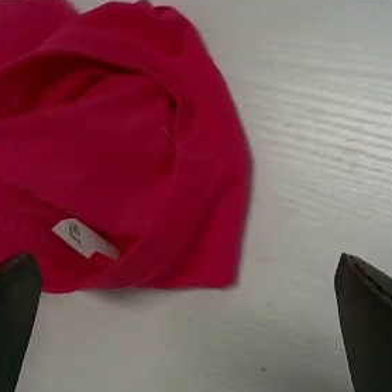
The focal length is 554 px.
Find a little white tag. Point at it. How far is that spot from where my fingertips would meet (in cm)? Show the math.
Where the fingertips would meet: pixel (187, 267), depth: about 14.9 cm
Little white tag: pixel (76, 234), depth: about 26.6 cm
Ahead = object depth - fingertip depth = 26.6 - 14.9 = 11.7 cm
Right of the fingertips: about -5.8 cm
Down from the fingertips: about -0.3 cm
Straight-line distance = sqrt(ahead^2 + right^2 + down^2) = sqrt(11.7^2 + (-5.8)^2 + (-0.3)^2) = 13.1 cm
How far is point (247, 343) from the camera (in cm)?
27.4
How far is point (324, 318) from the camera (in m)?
0.259
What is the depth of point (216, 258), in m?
0.279
